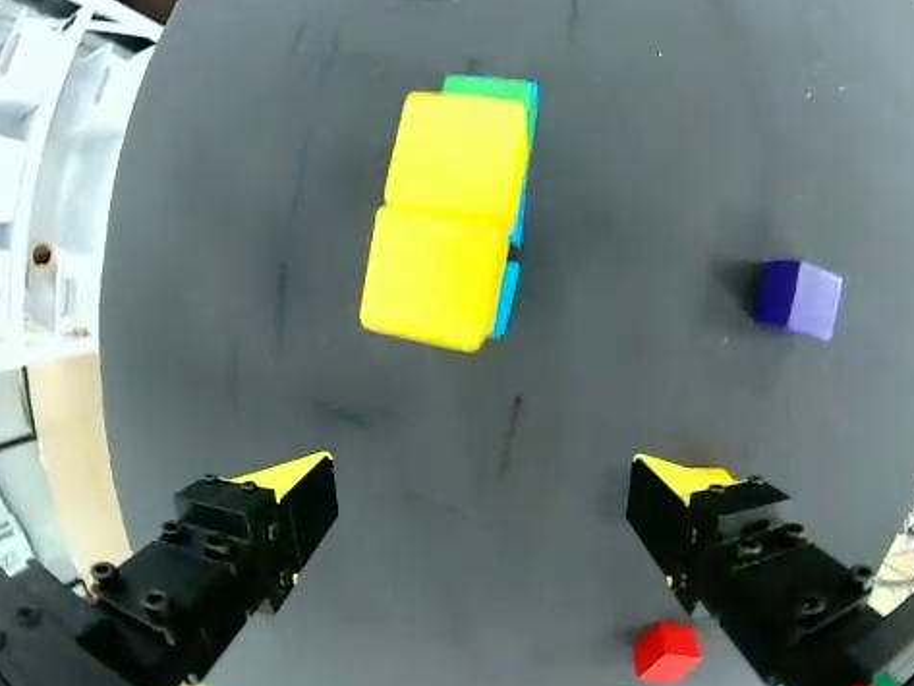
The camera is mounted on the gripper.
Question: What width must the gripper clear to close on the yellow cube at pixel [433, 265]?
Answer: 33 mm.

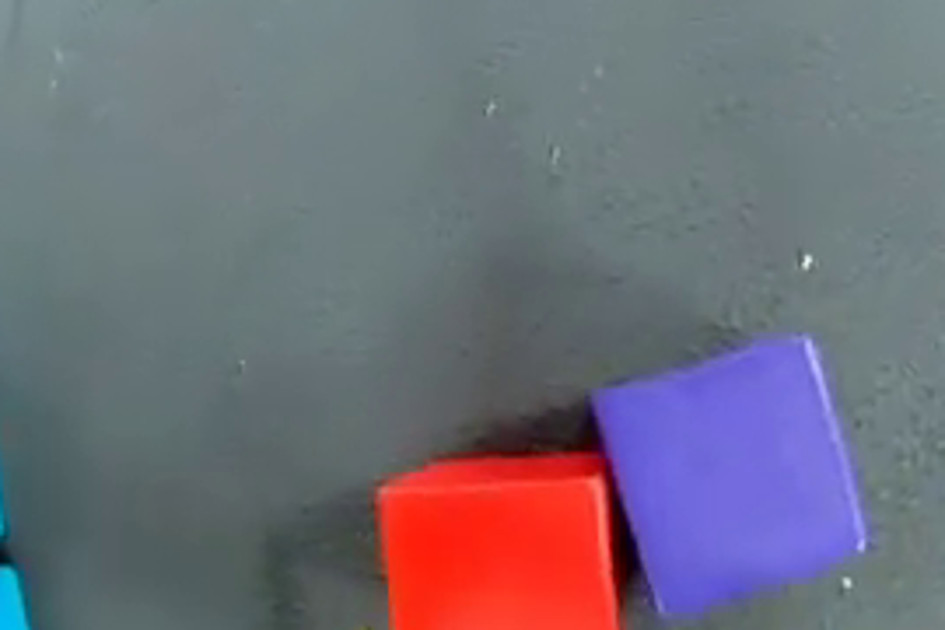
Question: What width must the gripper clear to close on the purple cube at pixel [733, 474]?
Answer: 28 mm.

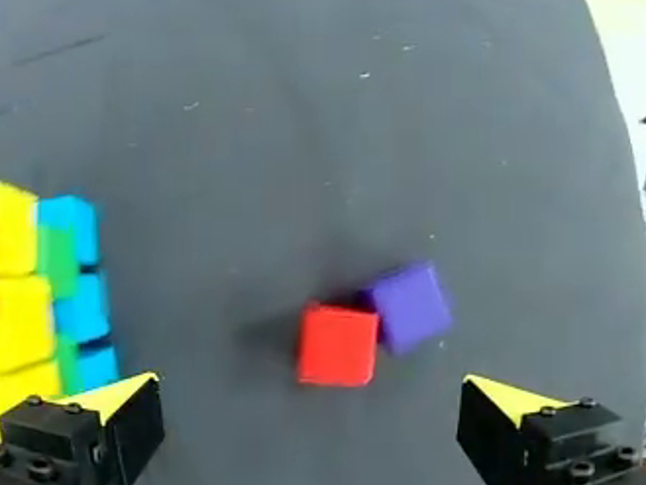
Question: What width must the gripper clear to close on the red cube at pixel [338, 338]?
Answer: 31 mm.

